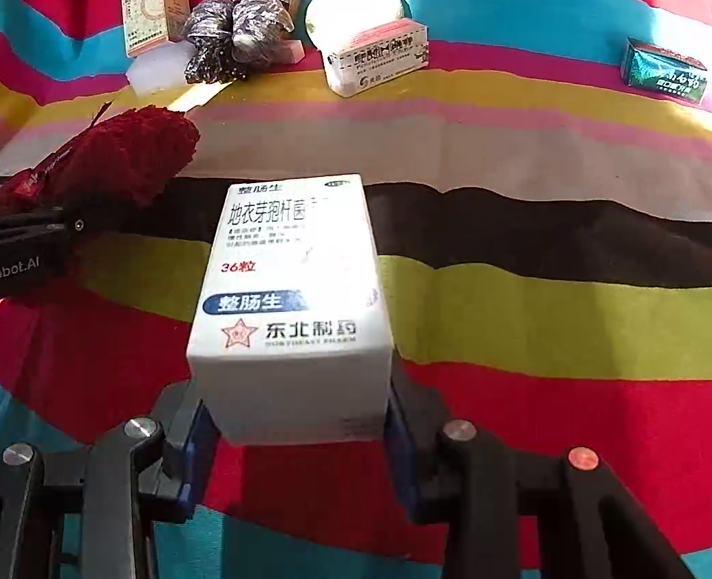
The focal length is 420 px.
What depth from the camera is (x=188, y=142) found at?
7.64 inches

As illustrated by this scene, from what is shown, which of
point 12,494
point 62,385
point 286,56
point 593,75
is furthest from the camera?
point 286,56

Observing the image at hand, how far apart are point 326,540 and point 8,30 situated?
55.4 cm

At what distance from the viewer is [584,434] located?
4.93 inches

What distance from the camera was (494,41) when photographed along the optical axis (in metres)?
0.28

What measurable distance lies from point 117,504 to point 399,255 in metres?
0.14

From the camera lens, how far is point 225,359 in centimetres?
8.0

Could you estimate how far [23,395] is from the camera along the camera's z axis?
153 mm

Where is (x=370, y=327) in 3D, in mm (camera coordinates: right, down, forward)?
(3, 7, 84)

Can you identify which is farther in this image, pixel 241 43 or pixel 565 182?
pixel 241 43

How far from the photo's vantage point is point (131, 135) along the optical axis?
16.8cm

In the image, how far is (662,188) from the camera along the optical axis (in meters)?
0.18

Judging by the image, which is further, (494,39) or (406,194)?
(494,39)

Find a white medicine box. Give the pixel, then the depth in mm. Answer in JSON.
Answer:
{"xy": [295, 303], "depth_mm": 88}

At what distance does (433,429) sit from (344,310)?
32 mm

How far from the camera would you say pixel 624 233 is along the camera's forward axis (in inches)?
6.67

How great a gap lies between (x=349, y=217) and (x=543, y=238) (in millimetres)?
108

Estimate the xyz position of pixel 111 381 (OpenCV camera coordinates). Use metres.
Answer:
(-0.102, 0.042, 0.156)
